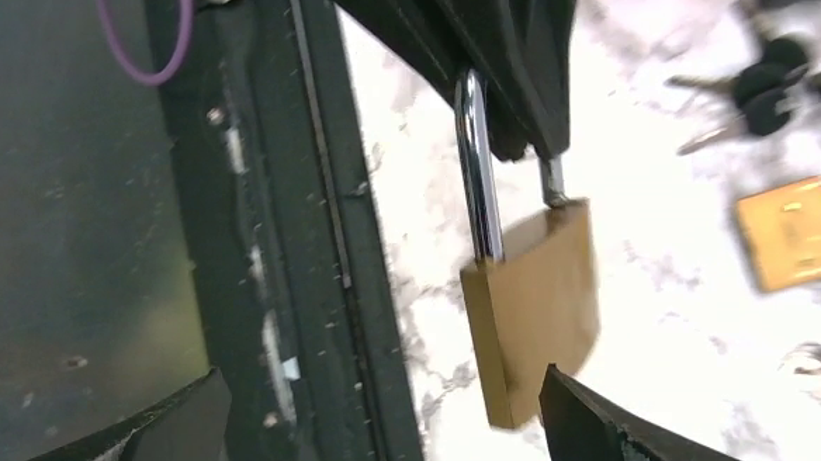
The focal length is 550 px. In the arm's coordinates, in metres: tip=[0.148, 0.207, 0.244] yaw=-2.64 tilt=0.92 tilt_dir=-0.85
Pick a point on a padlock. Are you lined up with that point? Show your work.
Padlock: pixel (790, 225)
Where the gripper would land, going straight down: (491, 348)
Error right in the picture ≈ 0.173 m
Error up in the picture ≈ 0.070 m
Picture right, in the arm's axes = (cos(yaw), sin(yaw)) = (cos(-2.64), sin(-2.64)) = (-0.877, -0.481)
Picture up, in the arm's axes = (-sin(yaw), cos(yaw)) = (0.481, -0.877)
Move = error right × picture right + error up × picture up = 0.173 × (-0.877, -0.481) + 0.070 × (0.481, -0.877) = (-0.118, -0.145) m
Target = tip + move = (0.148, 0.207) + (-0.118, -0.145) = (0.030, 0.062) m
Length of the move = √((-0.118)² + (-0.145)²) = 0.187 m
Lined up (within 0.02 m)? 0.187 ≥ 0.02, so no
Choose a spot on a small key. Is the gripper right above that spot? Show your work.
Small key: pixel (765, 113)
Where the gripper would land, going straight down: (491, 348)
Error right in the picture ≈ 0.162 m
Error up in the picture ≈ 0.136 m
Picture right, in the arm's axes = (cos(yaw), sin(yaw)) = (cos(-2.64), sin(-2.64)) = (-0.877, -0.481)
Picture up, in the arm's axes = (-sin(yaw), cos(yaw)) = (0.481, -0.877)
Move = error right × picture right + error up × picture up = 0.162 × (-0.877, -0.481) + 0.136 × (0.481, -0.877) = (-0.077, -0.197) m
Target = tip + move = (0.148, 0.207) + (-0.077, -0.197) = (0.071, 0.010) m
Length of the move = √((-0.077)² + (-0.197)²) = 0.212 m
Lined up (within 0.02 m)? 0.212 ≥ 0.02, so no
